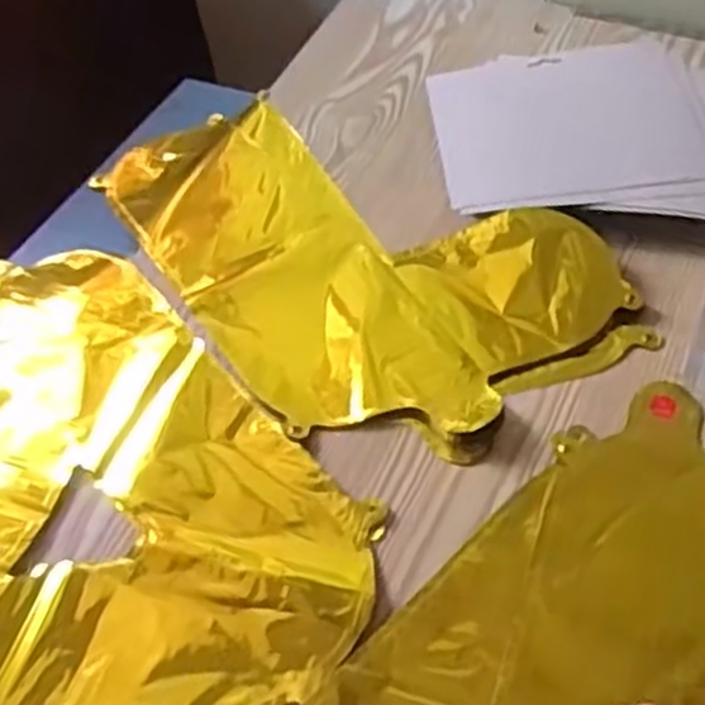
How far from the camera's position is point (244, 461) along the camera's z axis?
0.555 meters

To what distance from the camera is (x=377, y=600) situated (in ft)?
1.620

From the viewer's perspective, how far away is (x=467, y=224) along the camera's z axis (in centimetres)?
64.8

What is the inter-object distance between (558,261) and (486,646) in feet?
0.859

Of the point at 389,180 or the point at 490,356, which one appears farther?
the point at 389,180

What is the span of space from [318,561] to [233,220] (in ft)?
0.953

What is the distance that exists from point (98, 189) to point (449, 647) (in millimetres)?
478

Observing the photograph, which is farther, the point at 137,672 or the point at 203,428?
the point at 203,428

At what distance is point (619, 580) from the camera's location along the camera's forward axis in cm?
48.8

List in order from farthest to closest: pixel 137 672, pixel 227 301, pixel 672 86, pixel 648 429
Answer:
1. pixel 672 86
2. pixel 227 301
3. pixel 648 429
4. pixel 137 672

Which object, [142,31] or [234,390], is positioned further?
[142,31]

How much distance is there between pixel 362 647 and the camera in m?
0.481

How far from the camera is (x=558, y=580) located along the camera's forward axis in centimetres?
49.2

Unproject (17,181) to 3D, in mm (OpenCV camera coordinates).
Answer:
(-415, -214, 1152)

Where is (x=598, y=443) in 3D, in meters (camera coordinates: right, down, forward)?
(0.144, 0.052, 0.539)

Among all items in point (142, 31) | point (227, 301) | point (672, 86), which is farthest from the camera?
point (142, 31)

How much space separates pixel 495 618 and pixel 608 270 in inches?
9.73

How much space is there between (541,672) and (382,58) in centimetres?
55.0

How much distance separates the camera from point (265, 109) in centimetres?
78.5

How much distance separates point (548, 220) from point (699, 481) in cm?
21.1

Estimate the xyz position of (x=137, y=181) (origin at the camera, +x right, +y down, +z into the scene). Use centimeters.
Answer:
(-17.5, -14.1, 75.5)

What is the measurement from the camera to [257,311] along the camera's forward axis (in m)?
0.629

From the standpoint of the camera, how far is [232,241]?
679 millimetres
